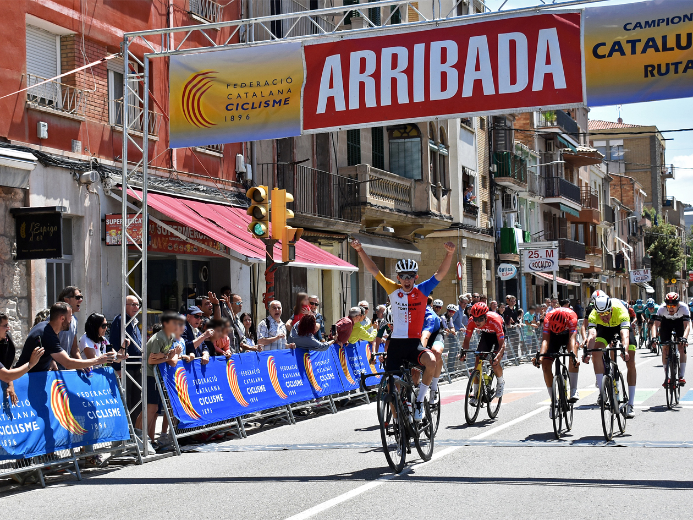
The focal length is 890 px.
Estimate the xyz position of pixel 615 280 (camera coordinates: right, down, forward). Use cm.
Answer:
(2248, 170, 7419)

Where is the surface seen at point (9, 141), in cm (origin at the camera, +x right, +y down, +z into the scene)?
(-537, -189, 1434)

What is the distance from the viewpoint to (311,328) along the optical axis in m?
14.4

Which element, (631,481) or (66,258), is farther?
(66,258)

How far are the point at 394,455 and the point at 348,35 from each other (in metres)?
5.76

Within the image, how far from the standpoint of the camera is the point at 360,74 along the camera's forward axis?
38.5 feet

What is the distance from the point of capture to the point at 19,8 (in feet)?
48.4

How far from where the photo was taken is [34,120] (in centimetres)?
1489

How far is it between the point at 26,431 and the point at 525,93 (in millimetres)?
6941

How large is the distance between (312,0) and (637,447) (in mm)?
18522

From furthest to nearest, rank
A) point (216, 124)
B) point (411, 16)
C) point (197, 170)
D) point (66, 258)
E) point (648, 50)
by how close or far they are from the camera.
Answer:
point (411, 16), point (197, 170), point (66, 258), point (216, 124), point (648, 50)

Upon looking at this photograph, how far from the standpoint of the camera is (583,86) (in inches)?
427

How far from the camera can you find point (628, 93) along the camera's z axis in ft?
34.8

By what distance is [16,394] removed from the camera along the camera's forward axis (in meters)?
8.74

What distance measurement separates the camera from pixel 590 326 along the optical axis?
11565 mm

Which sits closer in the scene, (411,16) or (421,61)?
(421,61)

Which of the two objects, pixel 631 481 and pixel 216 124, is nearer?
pixel 631 481

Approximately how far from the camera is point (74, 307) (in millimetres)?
10540

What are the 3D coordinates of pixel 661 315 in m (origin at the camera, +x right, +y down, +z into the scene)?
(5.02, 0.89, 14.16)

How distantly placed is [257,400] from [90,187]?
5644 millimetres

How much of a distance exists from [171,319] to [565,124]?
4560 cm

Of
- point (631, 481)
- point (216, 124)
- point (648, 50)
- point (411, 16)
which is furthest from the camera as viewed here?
point (411, 16)

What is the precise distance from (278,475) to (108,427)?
7.39ft
